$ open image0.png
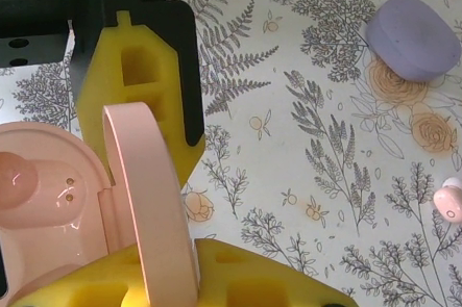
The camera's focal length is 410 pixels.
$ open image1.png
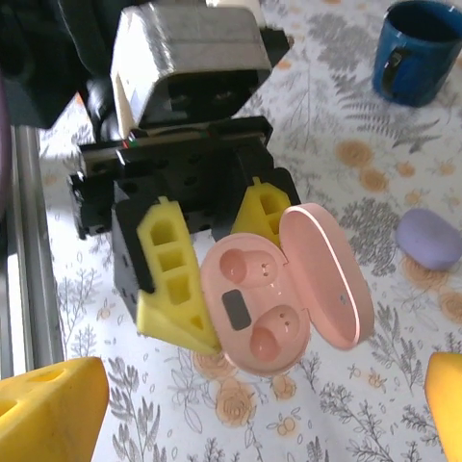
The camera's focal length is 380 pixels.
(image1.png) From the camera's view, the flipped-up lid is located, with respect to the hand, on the right.
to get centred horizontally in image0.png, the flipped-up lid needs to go right.
